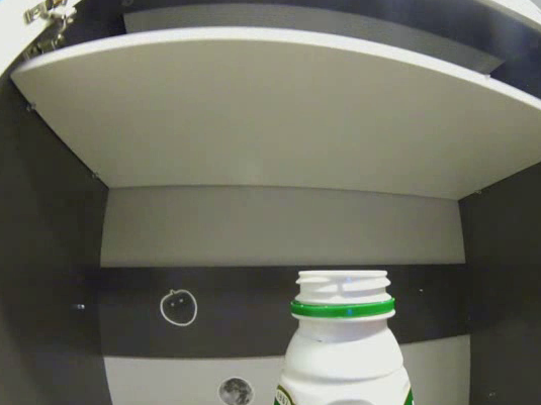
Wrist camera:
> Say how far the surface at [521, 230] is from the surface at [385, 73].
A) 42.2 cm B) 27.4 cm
B
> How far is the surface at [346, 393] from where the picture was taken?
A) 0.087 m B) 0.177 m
A
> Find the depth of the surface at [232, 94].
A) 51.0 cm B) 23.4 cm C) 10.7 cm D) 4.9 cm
B
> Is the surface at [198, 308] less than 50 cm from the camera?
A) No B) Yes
B
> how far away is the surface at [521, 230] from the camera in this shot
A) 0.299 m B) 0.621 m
A
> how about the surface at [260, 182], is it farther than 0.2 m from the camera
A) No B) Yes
B
